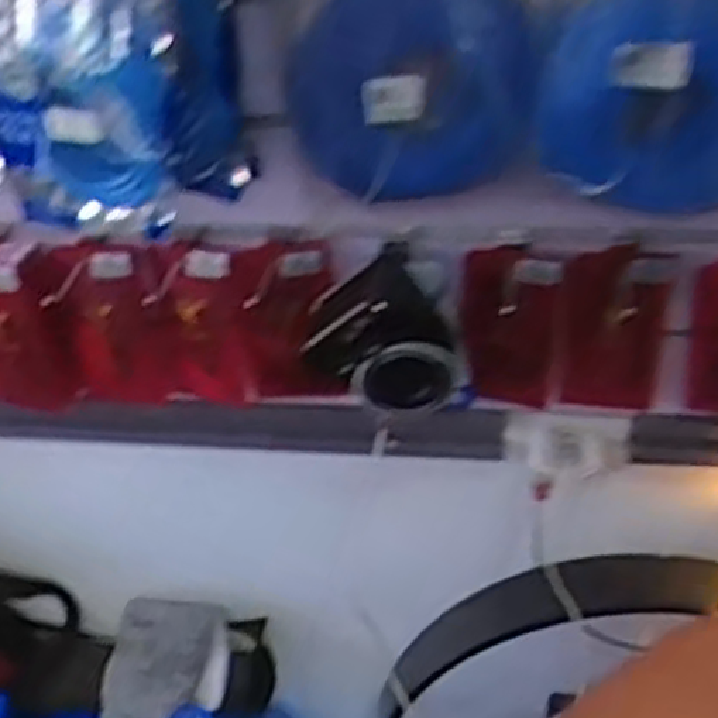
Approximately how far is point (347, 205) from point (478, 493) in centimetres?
35.4

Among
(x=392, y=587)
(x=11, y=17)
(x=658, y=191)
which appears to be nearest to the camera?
(x=11, y=17)

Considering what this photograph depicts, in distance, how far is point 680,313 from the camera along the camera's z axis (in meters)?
0.876

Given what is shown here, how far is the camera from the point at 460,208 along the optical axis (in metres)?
0.854

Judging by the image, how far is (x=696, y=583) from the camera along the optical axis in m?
1.021

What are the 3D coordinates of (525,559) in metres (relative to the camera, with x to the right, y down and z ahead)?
(0.178, 0.215, 1.121)

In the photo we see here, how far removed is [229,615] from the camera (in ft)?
4.246

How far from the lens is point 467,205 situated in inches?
33.34

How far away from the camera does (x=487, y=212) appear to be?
0.861 m

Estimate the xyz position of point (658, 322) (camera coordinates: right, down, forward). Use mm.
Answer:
(253, -31, 888)

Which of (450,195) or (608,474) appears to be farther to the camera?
(608,474)

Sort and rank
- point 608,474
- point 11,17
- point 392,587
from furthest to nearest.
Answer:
point 392,587, point 608,474, point 11,17

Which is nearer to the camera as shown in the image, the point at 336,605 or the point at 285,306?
the point at 285,306

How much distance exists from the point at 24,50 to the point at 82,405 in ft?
1.452

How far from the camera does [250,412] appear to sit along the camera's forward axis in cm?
104.7

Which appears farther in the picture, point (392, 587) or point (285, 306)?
point (392, 587)

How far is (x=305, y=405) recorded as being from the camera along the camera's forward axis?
3.390ft

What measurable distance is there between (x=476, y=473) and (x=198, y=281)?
333 millimetres

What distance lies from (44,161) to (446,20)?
0.292 m

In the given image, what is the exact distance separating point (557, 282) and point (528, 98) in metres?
0.203

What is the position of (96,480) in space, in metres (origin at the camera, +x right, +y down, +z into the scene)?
(-0.284, 0.132, 1.157)

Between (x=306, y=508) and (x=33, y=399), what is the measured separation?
0.995 ft

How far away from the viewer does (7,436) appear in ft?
3.690
